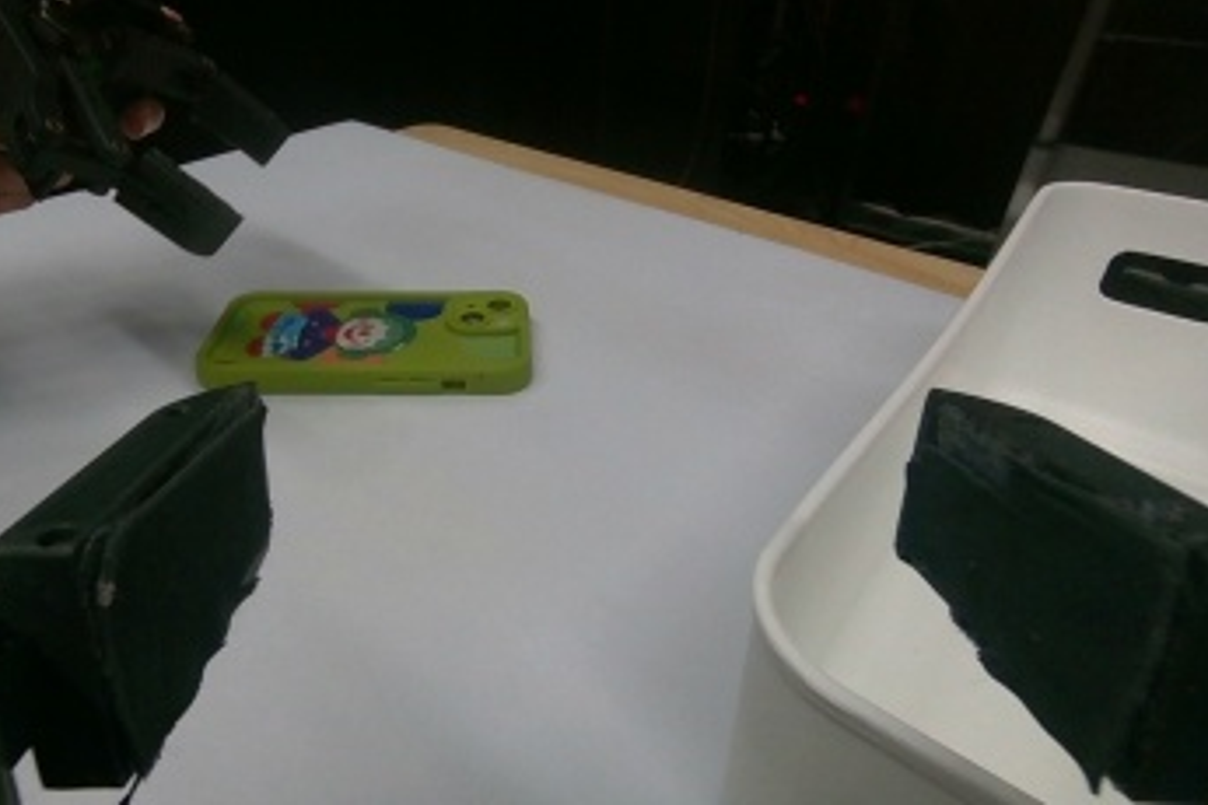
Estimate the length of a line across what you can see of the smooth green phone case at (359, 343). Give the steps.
True size: about 15.1 cm
Edge pixels: (204, 343), (530, 343)
Size in pixels = 530 - 204 = 326 px
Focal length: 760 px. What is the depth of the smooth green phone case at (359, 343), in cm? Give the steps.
Distance = focal length * true size / size in pixels = 760 * 15.1 / 326 = 35.2 cm
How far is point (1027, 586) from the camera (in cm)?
7.4
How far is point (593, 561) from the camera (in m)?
0.254
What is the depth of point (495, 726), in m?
0.206
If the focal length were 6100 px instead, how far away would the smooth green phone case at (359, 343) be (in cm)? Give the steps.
Distance = focal length * true size / size in pixels = 6100 * 15.1 / 326 = 282.5 cm
